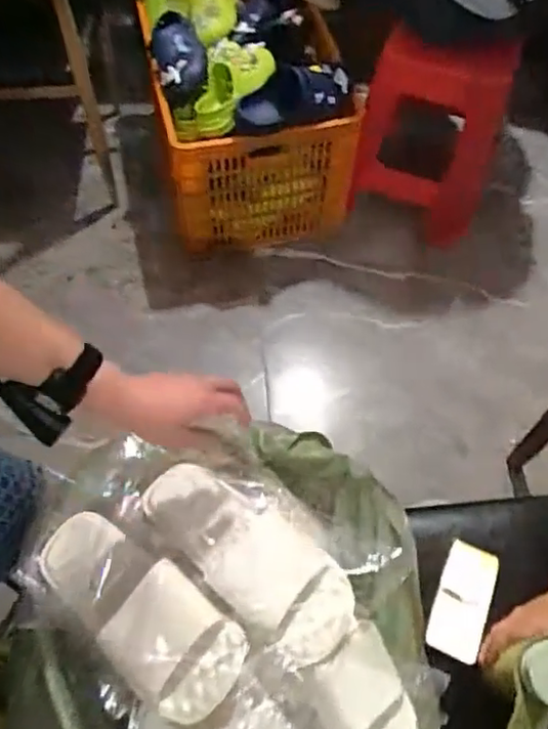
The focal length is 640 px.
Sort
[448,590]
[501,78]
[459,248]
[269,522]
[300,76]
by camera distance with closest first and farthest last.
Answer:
[269,522] → [448,590] → [300,76] → [501,78] → [459,248]

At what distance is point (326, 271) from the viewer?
1.85m

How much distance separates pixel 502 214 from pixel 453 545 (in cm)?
130.2

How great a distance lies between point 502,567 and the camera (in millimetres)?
1003

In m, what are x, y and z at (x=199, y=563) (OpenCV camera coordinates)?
(-0.083, 0.219, 0.714)

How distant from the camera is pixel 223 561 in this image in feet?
2.28

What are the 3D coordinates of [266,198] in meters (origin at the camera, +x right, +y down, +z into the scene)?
(-0.019, -0.445, 1.709)

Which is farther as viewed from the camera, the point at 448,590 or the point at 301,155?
the point at 301,155

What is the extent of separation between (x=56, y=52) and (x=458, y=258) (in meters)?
1.29

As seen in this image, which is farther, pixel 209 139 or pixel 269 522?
pixel 209 139

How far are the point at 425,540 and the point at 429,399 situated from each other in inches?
27.10

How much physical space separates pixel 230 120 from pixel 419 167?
64.7cm

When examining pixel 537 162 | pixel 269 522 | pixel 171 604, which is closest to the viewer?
pixel 171 604

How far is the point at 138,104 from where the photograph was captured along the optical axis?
2.18 m

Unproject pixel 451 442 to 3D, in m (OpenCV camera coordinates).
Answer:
(0.443, 0.195, 1.622)

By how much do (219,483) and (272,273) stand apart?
112.8cm

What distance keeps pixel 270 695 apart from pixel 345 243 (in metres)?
1.53

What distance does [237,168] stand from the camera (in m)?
1.53

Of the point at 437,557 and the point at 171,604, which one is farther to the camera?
the point at 437,557

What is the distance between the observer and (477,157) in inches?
74.93

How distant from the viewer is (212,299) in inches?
72.49

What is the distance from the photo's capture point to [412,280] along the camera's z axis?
1847 millimetres

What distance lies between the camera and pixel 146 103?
2.17 m
